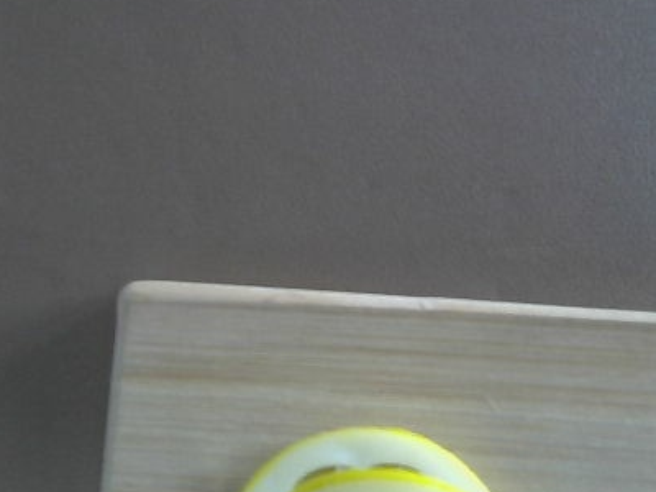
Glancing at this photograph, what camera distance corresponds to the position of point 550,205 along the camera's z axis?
180 millimetres

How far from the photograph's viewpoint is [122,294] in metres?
0.166

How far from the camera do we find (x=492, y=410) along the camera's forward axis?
0.528ft

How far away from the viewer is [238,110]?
181 millimetres

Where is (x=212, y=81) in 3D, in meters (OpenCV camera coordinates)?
(-0.028, -0.040, 0.182)

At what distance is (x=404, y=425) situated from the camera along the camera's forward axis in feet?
0.527

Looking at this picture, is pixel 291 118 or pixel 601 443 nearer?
pixel 601 443

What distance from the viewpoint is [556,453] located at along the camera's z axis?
0.526 feet

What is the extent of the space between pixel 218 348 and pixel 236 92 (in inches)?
2.44

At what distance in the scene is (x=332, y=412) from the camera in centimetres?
16.1

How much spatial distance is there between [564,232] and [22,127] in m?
0.133

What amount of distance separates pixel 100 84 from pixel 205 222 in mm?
43

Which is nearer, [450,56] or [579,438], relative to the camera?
[579,438]

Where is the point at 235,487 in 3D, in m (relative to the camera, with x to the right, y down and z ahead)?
(-0.019, 0.050, 0.161)

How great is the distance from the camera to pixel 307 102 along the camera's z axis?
0.181 m

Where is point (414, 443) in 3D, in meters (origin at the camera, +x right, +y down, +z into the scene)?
(0.016, 0.038, 0.149)

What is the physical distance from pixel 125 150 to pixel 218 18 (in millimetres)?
39

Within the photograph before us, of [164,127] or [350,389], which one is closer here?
[350,389]

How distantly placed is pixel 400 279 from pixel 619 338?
1.91 inches

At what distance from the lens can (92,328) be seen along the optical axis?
0.590 ft

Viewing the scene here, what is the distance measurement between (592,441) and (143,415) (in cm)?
9.4
